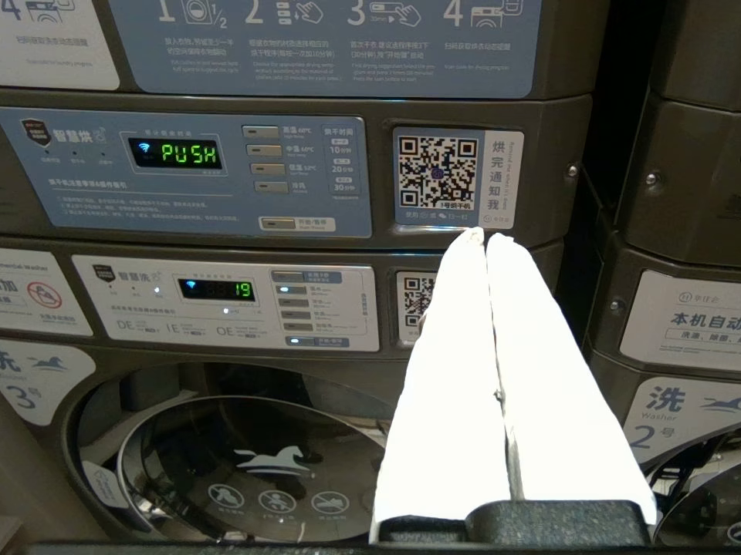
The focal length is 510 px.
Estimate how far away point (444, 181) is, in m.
0.406
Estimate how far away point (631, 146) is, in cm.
42.5
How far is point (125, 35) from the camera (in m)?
0.341
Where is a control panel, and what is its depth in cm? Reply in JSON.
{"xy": [184, 176], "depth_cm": 40.1}
